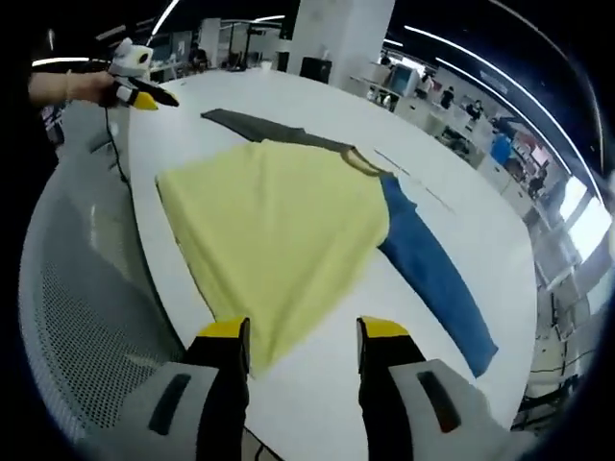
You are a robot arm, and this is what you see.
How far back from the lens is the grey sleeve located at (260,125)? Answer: 498 mm.
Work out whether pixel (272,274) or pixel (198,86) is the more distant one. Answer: Pixel (198,86).
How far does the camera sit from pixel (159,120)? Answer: 497 mm.
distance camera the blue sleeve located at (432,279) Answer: 268 mm.
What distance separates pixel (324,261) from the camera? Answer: 260 mm.
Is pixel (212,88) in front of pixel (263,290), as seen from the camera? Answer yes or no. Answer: No.
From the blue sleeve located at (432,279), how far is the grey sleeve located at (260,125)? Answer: 538 mm.
